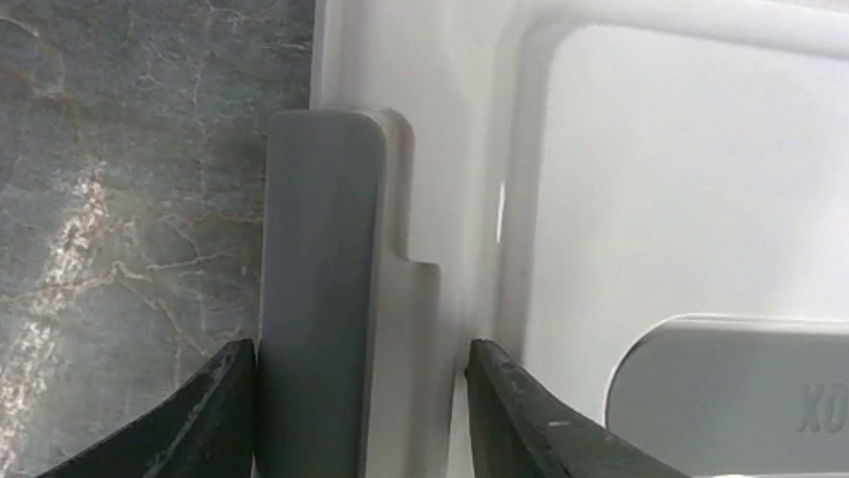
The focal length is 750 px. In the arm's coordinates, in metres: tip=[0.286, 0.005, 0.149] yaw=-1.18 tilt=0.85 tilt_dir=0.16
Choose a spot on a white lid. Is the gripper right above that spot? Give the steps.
White lid: at (736, 91)
Spot straight below the gripper: (366, 360)
Gap right in the picture ~ 0.078 m
Gap up in the picture ~ 0.055 m
Picture right, in the arm's axes = (cos(yaw), sin(yaw)) = (cos(-1.18), sin(-1.18)) = (0.381, -0.925)
Picture up, in the arm's axes = (-sin(yaw), cos(yaw)) = (0.925, 0.381)
Move = gap right * picture right + gap up * picture up = 0.078 * (0.381, -0.925) + 0.055 * (0.925, 0.381) = (0.081, -0.051) m
New position = tip + move = (0.286, 0.005) + (0.081, -0.051) = (0.367, -0.046) m
Distance to move = sqrt(0.081**2 + (-0.051)**2) = 0.096 m
Lined up (within 0.02 m)? 0.096 >= 0.02, so no
